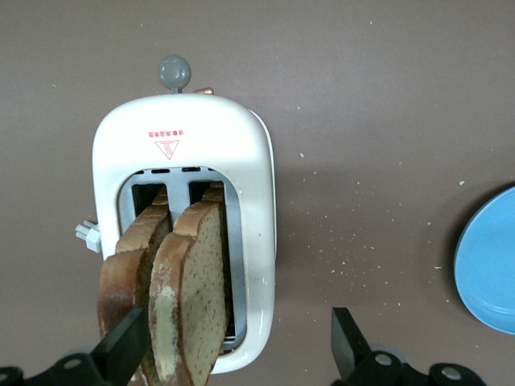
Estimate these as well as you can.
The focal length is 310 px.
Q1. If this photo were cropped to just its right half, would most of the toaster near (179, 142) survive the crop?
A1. no

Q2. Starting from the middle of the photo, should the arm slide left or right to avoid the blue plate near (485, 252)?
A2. left

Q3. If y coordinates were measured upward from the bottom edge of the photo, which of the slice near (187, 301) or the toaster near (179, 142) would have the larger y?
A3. the toaster

